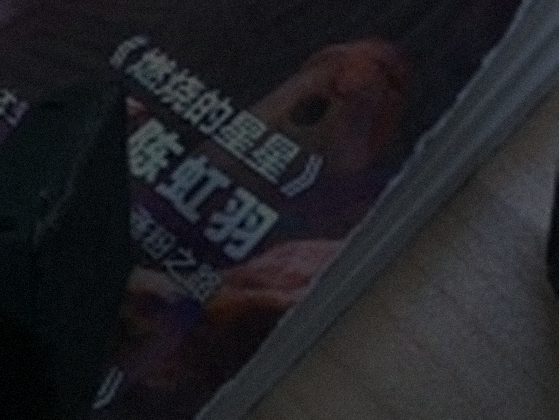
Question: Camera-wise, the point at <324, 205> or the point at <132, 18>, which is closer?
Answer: The point at <324, 205>.

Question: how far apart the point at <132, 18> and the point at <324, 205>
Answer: Approx. 1.6 inches.

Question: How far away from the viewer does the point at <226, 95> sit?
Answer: Approx. 4.2 inches.

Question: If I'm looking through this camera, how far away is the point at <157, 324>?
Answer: Approx. 3.8 inches.

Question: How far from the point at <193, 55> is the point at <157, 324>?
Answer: Approx. 1.4 inches.

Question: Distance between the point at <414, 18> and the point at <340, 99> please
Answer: Approx. 0.5 inches.

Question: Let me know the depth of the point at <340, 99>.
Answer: Approx. 4.1 inches.

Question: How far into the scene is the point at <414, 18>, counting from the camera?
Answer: Approx. 4.1 inches.

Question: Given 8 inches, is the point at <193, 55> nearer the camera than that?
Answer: Yes.

